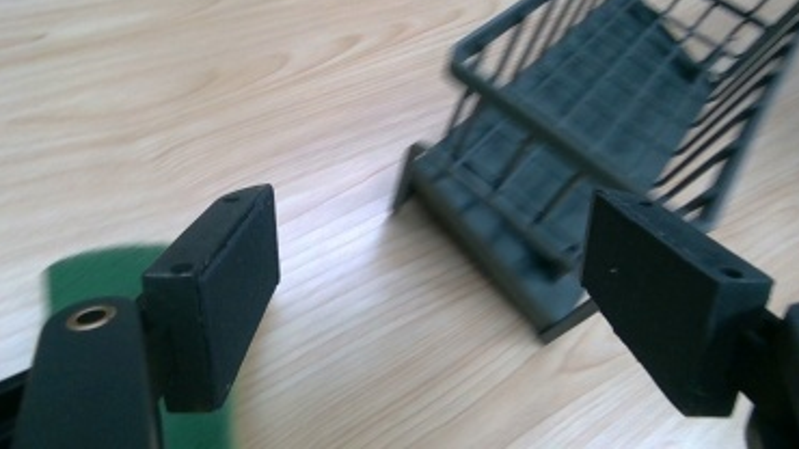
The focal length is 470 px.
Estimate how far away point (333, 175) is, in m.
0.24
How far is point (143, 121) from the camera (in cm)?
23.9
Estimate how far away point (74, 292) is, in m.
0.16
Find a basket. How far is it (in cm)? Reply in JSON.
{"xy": [620, 74], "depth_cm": 27.4}
